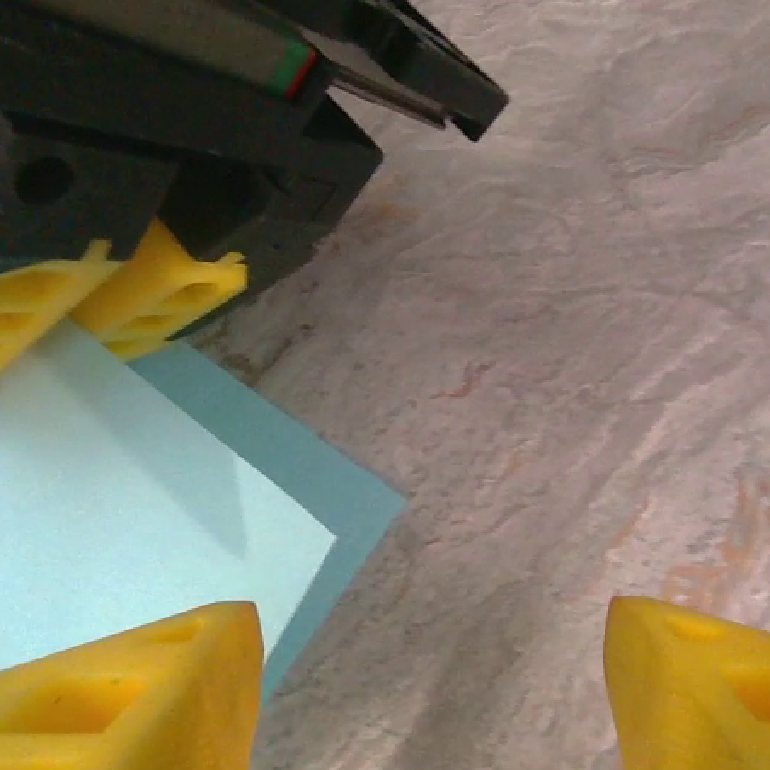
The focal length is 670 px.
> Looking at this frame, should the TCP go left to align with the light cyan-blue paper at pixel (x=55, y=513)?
yes
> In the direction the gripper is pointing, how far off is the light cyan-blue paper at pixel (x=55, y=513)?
Still 25 millimeters.
